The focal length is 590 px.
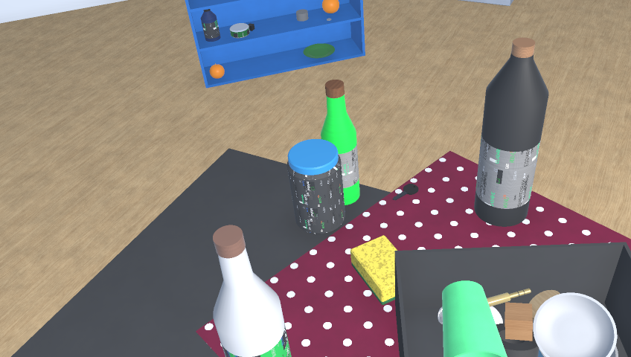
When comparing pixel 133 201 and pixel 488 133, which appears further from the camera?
pixel 133 201

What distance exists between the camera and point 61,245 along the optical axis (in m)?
1.933

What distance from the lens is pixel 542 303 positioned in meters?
0.746

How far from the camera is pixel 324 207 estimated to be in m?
0.964

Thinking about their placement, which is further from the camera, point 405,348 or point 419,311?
point 419,311

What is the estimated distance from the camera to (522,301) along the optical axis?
0.847 m

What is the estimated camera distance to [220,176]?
3.800 ft

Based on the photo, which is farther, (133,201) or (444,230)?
(133,201)

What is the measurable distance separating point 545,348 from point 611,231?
1.135 feet

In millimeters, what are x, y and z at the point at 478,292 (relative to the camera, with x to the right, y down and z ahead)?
(194, 136, 705)

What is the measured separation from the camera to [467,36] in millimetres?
2804

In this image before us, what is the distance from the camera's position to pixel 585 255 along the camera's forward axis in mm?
784

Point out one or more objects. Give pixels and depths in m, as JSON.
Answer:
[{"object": "key", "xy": [407, 190], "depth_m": 1.068}, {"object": "plug", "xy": [506, 297], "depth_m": 0.755}, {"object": "sponge", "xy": [376, 267], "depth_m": 0.890}, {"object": "bottle", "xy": [245, 303], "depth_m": 0.621}]

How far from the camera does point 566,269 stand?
0.802m

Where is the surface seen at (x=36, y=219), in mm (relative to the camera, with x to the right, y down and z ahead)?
(-964, 143, 2048)

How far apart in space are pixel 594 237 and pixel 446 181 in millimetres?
263

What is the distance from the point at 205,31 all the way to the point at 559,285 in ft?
6.791

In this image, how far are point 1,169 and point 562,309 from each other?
220.9cm
